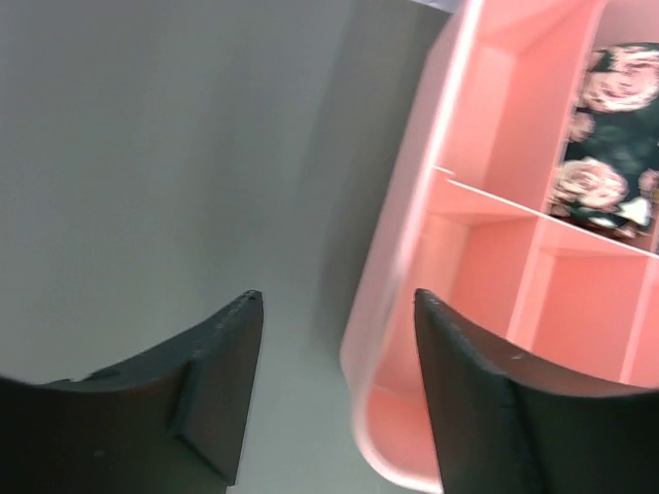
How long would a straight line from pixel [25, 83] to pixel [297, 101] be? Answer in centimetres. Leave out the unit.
14.1
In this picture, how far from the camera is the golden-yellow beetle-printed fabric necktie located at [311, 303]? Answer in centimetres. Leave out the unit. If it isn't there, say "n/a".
n/a
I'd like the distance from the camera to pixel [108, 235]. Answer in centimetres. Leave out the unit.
21.1
